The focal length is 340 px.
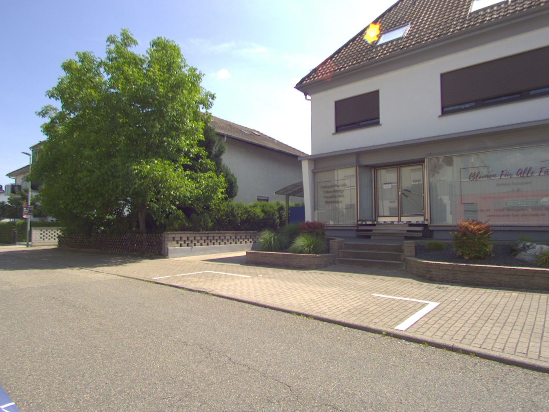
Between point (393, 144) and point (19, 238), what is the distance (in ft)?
92.8

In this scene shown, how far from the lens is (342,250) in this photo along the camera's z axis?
33.6 ft

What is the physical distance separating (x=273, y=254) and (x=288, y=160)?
53.0 feet

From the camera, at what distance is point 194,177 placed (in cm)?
1596

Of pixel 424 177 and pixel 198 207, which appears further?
pixel 198 207

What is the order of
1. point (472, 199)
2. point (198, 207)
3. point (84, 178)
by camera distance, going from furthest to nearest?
point (198, 207)
point (84, 178)
point (472, 199)

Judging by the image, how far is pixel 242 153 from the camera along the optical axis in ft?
71.0

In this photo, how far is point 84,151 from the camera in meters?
13.2

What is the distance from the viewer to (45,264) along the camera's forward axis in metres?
11.9

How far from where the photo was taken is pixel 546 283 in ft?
21.3

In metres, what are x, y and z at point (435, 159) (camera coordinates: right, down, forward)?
(5.42, -1.52, 11.97)

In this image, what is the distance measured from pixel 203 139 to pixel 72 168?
5.53 m

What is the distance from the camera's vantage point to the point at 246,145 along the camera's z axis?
22055 mm

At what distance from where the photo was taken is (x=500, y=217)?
10.7 metres

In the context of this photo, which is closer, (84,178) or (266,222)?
(84,178)

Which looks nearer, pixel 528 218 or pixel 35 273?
pixel 35 273

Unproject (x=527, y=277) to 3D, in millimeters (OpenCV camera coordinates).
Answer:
(4662, 1289, 6671)

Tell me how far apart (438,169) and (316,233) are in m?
4.72

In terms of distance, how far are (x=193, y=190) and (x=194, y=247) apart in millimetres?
2473

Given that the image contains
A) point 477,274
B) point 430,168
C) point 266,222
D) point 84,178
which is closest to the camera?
point 477,274

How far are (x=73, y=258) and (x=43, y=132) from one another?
861 centimetres

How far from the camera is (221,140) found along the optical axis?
2019 cm

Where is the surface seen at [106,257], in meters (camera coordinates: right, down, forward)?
(-7.17, 2.15, 14.17)
